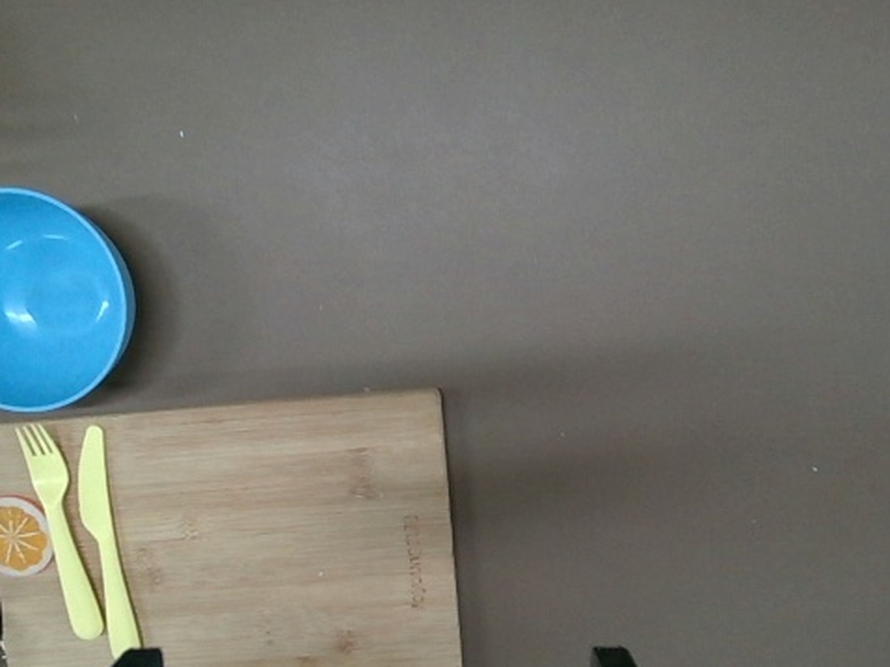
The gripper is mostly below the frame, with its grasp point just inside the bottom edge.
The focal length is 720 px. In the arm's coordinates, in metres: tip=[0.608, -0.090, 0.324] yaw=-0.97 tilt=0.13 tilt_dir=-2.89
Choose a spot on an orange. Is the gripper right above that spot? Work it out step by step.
Orange: at (12, 535)
Going straight down, the gripper lands at: (430, 380)
Offset right in the image ~ -0.292 m
Offset up in the image ~ -0.101 m
Image right, in the arm's axes = (cos(yaw), sin(yaw)) = (cos(-0.97), sin(-0.97)) = (0.565, -0.825)
Image up, in the arm's axes = (-sin(yaw), cos(yaw)) = (0.825, 0.565)
Move = offset right * image right + offset up * image up = -0.292 * (0.565, -0.825) + (-0.101) * (0.825, 0.565) = (-0.248, 0.184) m
New position = tip + move = (0.608, -0.090) + (-0.248, 0.184) = (0.360, 0.094) m
Length of the move = sqrt((-0.248)**2 + 0.184**2) = 0.309 m
Lined up (within 0.02 m)? 0.309 >= 0.02, so no
